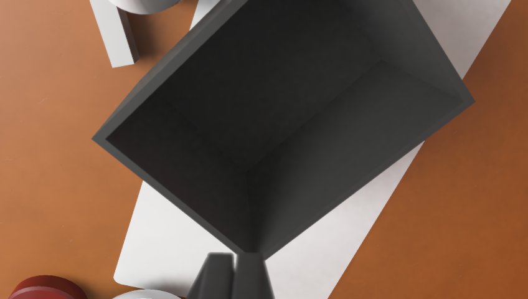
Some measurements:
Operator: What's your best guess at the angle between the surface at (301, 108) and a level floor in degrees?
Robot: 0
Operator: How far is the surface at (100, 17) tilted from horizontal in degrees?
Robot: 0
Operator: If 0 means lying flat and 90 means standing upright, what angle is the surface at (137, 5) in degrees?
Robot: 64
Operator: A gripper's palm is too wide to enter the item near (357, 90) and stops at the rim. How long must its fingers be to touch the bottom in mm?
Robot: 140
